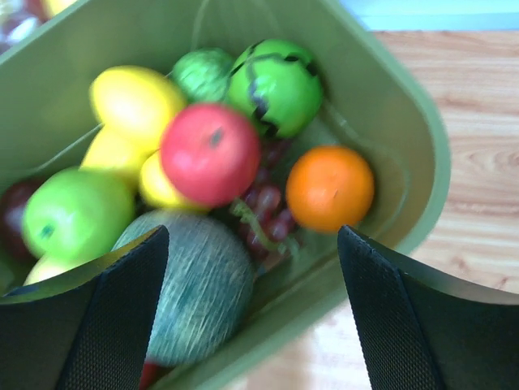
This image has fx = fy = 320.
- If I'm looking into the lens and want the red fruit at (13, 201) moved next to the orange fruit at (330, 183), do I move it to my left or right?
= left
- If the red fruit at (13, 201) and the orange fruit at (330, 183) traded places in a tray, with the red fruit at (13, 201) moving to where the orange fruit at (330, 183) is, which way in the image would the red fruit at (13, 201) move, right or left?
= right
